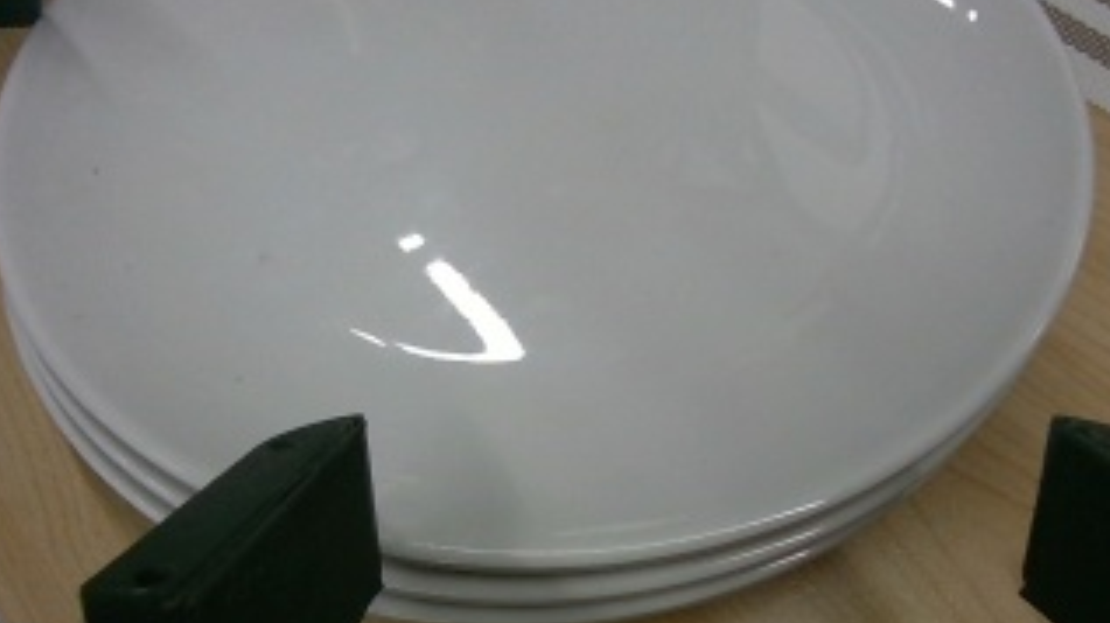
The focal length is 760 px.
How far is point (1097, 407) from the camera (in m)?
0.15
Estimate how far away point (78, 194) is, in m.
0.12
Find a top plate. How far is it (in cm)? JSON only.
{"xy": [639, 232], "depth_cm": 15.0}
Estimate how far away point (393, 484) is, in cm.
10.5
